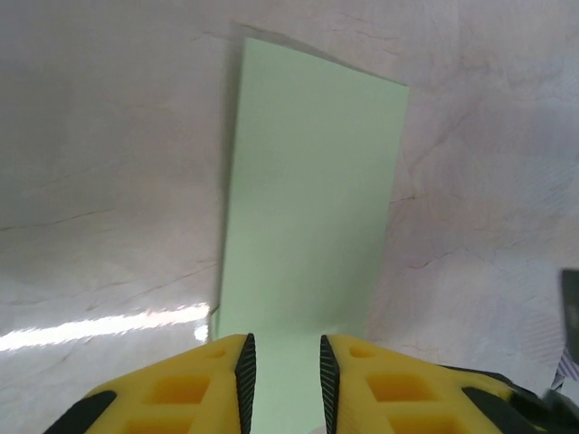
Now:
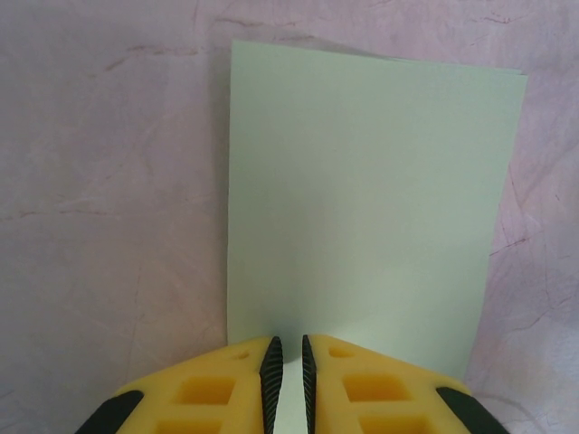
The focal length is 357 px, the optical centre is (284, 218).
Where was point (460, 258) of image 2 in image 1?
[371, 198]
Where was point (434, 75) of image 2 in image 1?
[354, 76]
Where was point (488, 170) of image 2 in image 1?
[388, 142]
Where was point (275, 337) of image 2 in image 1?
on the gripper
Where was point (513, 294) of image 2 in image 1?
[407, 237]
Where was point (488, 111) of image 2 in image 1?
[387, 105]
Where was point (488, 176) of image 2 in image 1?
[388, 147]
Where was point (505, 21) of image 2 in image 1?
[396, 53]
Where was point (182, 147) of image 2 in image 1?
[218, 88]
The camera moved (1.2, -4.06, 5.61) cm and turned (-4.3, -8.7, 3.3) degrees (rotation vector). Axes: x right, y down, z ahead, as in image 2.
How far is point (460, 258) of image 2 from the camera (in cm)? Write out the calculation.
In image 1: (371, 198)
Lens distortion: small
Without the rotation = (371, 198) rotated by (4.3, 8.7, -3.3) degrees = (430, 162)
Disparity in y = 162 - 258 = -96 px
Pixels from centre = 162 - 218 = -56 px
Depth = (focal length · move down - pixels from centre · move ahead) / disparity = (357 · (-4.06) - (-56) · 5.61) / (-96) = (-1449.42 - (-314.16)) / (-96) = -1135.26 / (-96) = 11.8 cm
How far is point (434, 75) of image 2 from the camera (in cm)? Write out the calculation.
In image 1: (354, 76)
Lens distortion: small
Without the rotation = (354, 76) rotated by (4.3, 8.7, -3.3) degrees = (406, 31)
Disparity in y = 31 - 75 = -44 px
Pixels from centre = 31 - 218 = -187 px
Depth = (focal length · move down - pixels from centre · move ahead) / disparity = (357 · (-4.06) - (-187) · 5.61) / (-44) = (-1449.42 - (-1049.07)) / (-44) = -400.35 / (-44) = 9.1 cm
